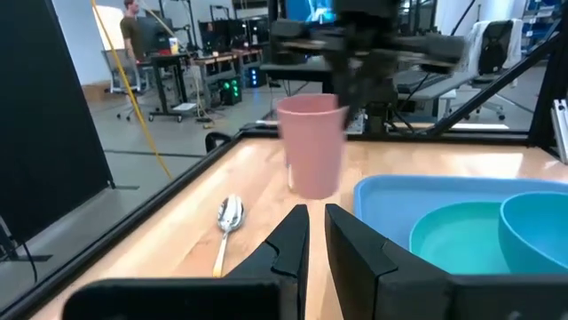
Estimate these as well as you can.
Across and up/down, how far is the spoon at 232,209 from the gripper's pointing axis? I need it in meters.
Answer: 0.095 m to the left, 0.163 m down.
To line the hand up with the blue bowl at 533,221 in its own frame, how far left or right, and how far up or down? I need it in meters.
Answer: 0.261 m to the right, 0.112 m down.
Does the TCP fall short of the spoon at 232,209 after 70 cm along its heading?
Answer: Nope.
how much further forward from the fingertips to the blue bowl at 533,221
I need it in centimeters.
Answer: 17.6 cm.
